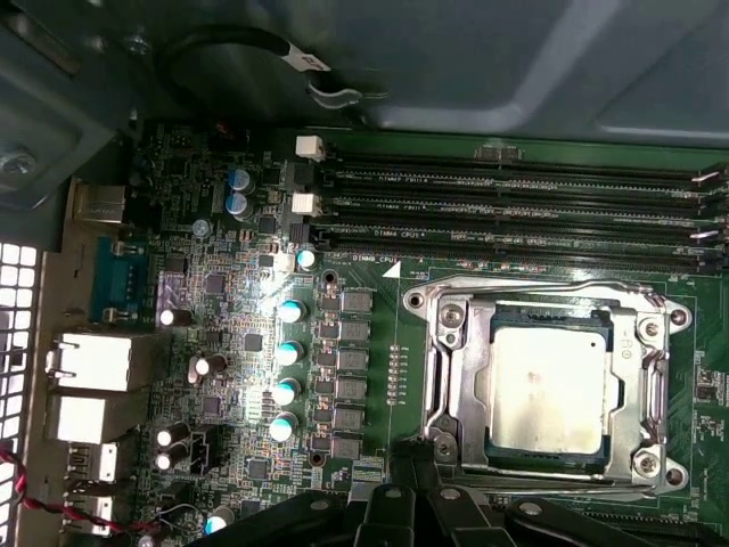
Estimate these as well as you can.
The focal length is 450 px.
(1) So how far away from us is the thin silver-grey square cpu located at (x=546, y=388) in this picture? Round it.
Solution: That's 15 cm.
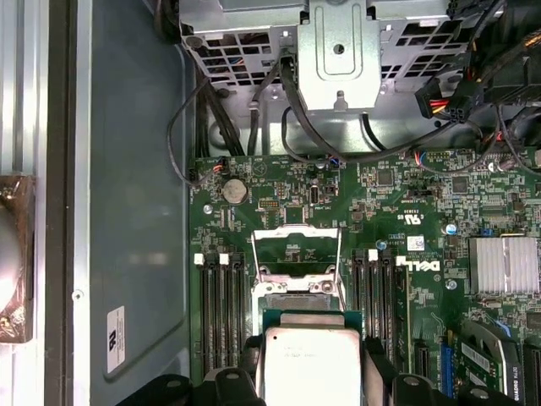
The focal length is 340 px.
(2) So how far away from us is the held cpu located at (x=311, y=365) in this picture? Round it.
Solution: That's 14 cm.
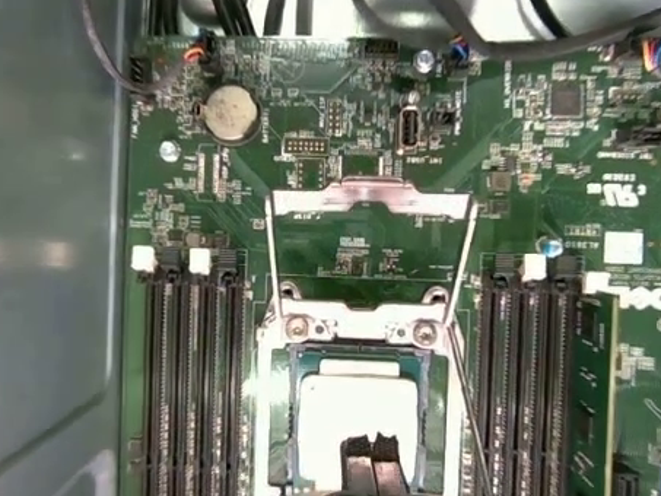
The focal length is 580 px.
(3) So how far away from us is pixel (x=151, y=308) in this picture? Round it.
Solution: That's 21 cm.
